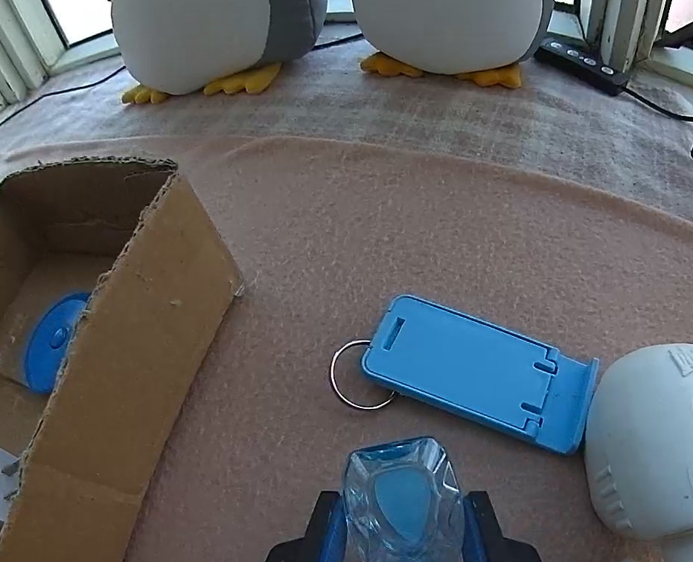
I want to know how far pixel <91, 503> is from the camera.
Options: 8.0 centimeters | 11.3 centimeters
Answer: 11.3 centimeters
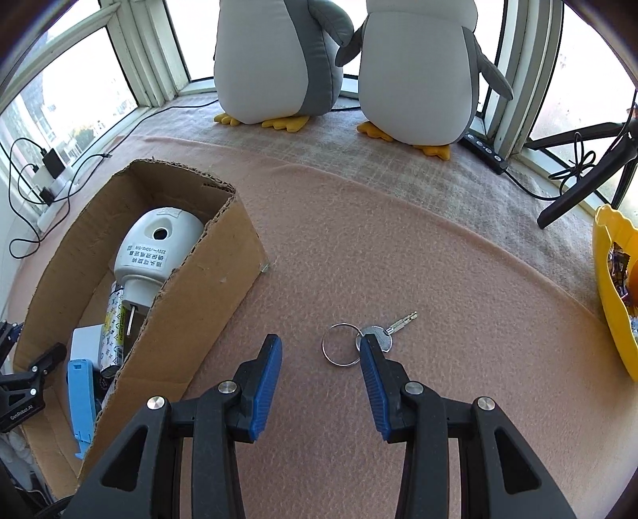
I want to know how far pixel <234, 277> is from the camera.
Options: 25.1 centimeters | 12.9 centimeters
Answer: 12.9 centimeters
